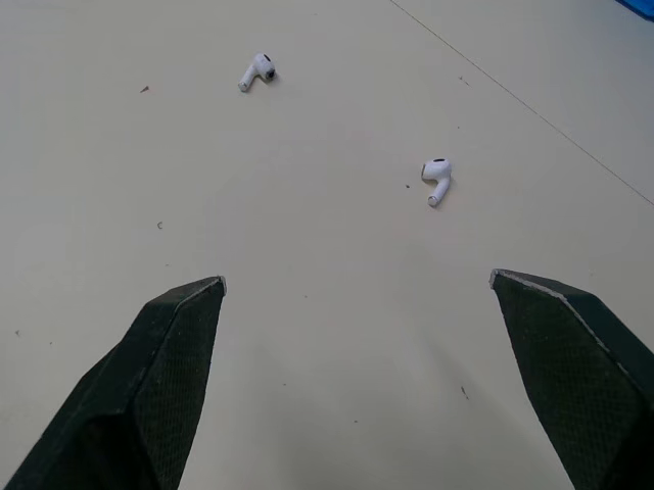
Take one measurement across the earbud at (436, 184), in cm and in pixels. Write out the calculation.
Real size ≈ 2.8 cm
Opposite edges: (436, 159), (436, 205)
Apparent size = 205 - 159 = 46 px
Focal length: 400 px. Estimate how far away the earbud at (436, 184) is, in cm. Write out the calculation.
Distance from the camera = focal length × real size / apparent size = 400 × 2.8 / 46 = 24.3 cm
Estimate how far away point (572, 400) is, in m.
0.070
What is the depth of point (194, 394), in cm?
7.9
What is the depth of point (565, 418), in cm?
7.2
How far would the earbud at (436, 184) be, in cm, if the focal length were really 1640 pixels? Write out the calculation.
Distance from the camera = focal length × real size / apparent size = 1640 × 2.8 / 46 = 99.8 cm
